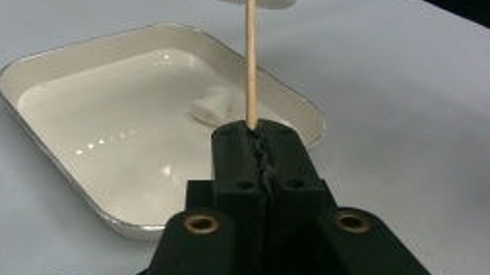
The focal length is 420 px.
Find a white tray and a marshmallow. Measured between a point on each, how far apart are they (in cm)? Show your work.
White tray: at (97, 93), depth ~ 26.2 cm
Marshmallow: at (212, 109), depth ~ 25.9 cm
Offset in the image plane ~ 7.2 cm
Depth offset = 26.2 - 25.9 = 0.3 cm
Total distance = sqrt(offset in the image plane**2 + depth offset**2) = sqrt(7.2**2 + 0.3**2) = 7.2 cm
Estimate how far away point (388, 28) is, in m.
0.42
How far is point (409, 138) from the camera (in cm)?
28.4
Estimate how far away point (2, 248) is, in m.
0.17
